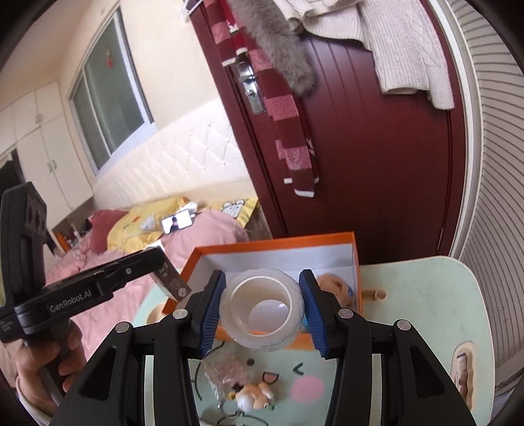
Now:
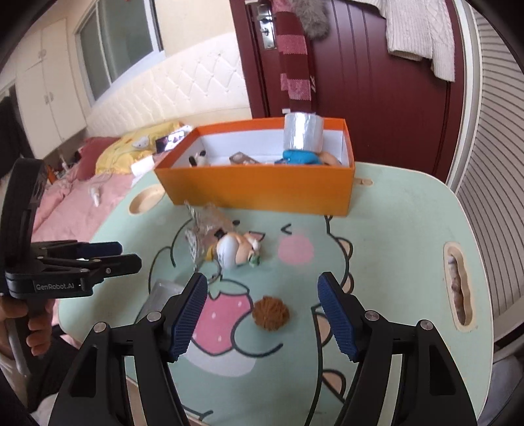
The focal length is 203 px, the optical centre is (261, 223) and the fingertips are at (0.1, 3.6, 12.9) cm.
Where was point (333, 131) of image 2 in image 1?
[341, 245]
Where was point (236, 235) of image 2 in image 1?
[251, 390]
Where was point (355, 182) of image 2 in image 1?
[368, 298]
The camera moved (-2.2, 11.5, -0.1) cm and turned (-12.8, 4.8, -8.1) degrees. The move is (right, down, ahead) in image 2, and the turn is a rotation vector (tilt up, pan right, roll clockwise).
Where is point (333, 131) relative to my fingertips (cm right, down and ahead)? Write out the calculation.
Same point in image 1: (341, 245)
Lens distortion: too large to triangulate
Depth by eye ≈ 25.3 cm
Right of the camera ≈ 10.2 cm
Down from the camera ≈ -13.0 cm
Offset = (right, down, depth) - fingertips = (10.2, -13.0, 25.3) - (0.1, 3.6, 12.9) = (10.1, -16.6, 12.4) cm
If I closed now, would that point be between the fingertips? no
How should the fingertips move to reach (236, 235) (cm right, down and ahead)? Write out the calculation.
Same point in image 1: (251, 390)
Lens distortion: too large to triangulate
Depth by eye ≈ 18.1 cm
Right of the camera = (x - centre x) * depth / focal length = (236 - 261) * 18.1 / 203 = -2.2 cm
Down from the camera = (y - centre y) * depth / focal length = (235 - 223) * 18.1 / 203 = 1.1 cm
Offset = (right, down, depth) - fingertips = (-2.2, 1.1, 18.1) - (0.1, 3.6, 12.9) = (-2.3, -2.5, 5.2) cm
If I closed now, would that point be between the fingertips? no
